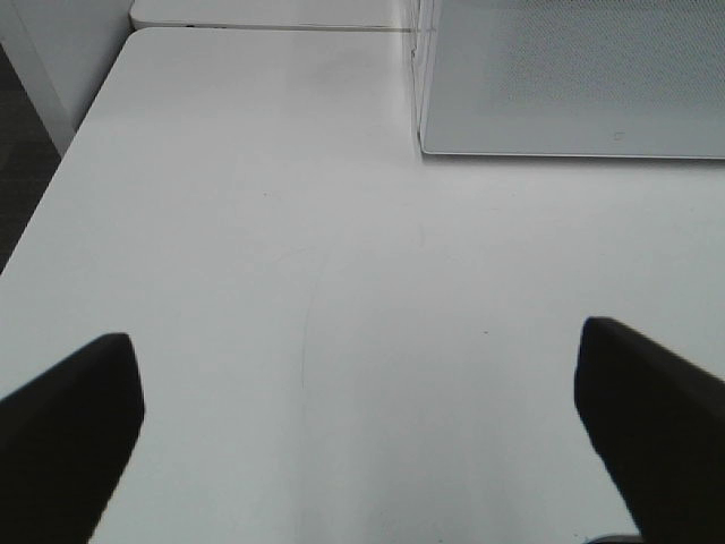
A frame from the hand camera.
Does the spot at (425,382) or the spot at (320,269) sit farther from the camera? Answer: spot at (320,269)
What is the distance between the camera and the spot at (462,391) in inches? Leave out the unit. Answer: 15.5
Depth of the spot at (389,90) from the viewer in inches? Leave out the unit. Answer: 24.4
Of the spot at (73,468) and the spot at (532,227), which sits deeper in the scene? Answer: spot at (532,227)
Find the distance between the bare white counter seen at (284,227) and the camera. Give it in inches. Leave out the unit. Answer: 19.2
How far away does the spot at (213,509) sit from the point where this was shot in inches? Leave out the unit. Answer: 13.4
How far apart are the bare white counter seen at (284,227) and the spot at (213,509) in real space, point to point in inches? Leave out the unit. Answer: 9.1
